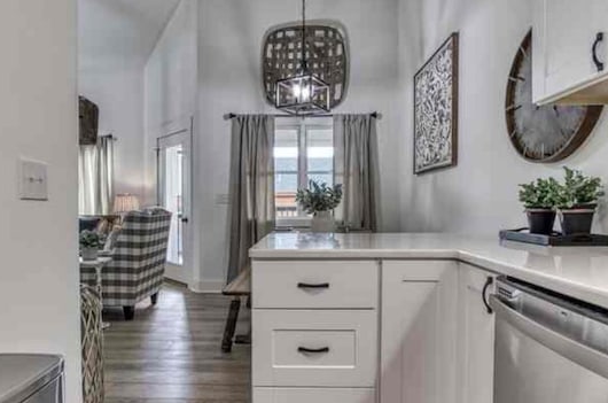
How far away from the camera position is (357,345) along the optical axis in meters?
1.75

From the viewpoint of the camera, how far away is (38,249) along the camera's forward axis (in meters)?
1.40

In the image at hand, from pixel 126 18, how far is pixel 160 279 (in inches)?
130

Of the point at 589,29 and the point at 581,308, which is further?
the point at 589,29

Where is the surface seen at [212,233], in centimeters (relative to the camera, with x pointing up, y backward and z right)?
(-37, -526, -105)

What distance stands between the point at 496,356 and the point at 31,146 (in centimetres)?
152

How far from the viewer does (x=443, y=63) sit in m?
3.35

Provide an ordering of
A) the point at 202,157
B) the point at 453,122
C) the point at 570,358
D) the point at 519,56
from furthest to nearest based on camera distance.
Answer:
the point at 202,157
the point at 453,122
the point at 519,56
the point at 570,358

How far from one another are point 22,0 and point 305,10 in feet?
14.1

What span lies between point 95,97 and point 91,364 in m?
5.40

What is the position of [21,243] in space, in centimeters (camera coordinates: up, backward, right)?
(-12, -132, -82)

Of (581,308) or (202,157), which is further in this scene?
(202,157)

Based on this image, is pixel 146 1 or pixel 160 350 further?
pixel 146 1

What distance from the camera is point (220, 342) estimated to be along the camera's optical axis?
11.1 feet

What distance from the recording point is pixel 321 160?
530cm

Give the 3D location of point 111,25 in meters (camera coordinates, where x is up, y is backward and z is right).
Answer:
(2.20, -5.79, -2.41)

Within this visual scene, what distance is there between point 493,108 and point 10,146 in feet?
7.38

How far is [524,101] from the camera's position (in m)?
2.16

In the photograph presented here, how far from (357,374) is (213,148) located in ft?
12.9

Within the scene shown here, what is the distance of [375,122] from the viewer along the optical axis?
17.1ft

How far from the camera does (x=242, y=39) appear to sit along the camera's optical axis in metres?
5.26

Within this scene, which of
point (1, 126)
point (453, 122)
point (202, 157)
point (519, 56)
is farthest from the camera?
point (202, 157)

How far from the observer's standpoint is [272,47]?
5.22 meters
